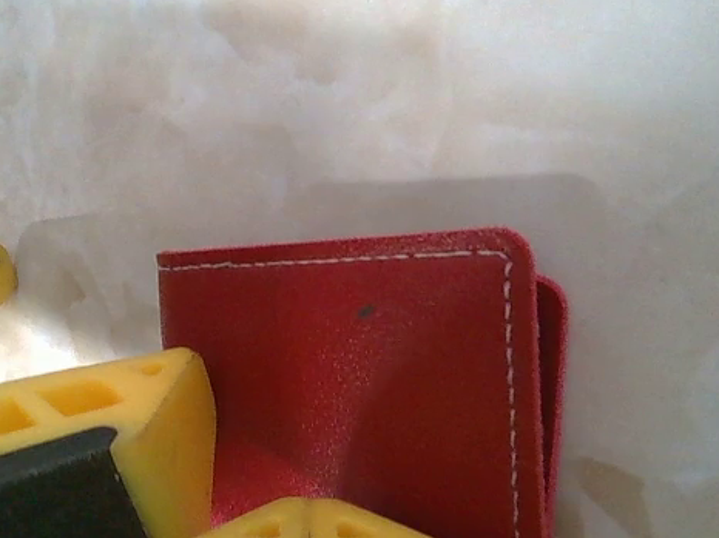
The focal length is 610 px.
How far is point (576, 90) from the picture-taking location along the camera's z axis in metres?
0.087

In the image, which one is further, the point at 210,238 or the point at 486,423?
the point at 210,238

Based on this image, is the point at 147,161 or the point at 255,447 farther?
the point at 147,161

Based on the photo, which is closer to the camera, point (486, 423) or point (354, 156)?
point (486, 423)

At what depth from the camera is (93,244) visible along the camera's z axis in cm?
14.8

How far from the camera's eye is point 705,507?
8.4 cm

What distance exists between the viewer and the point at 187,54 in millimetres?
123

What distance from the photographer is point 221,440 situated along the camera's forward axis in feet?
0.360

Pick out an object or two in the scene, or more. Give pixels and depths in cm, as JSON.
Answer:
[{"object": "red wallet", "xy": [386, 372], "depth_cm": 9.1}]

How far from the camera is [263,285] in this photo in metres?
0.102

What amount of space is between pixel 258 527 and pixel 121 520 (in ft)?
0.059

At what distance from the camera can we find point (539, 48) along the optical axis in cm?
8.8

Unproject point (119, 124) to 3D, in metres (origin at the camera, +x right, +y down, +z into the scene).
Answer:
(-0.055, -0.033, 0.137)

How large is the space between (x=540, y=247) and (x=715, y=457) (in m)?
0.036

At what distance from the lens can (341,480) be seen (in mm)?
95

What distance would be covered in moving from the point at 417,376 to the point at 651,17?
0.183 ft

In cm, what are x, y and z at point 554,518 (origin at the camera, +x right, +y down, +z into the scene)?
(3.0, 3.9, 9.4)

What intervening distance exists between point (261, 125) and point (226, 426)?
0.186 ft
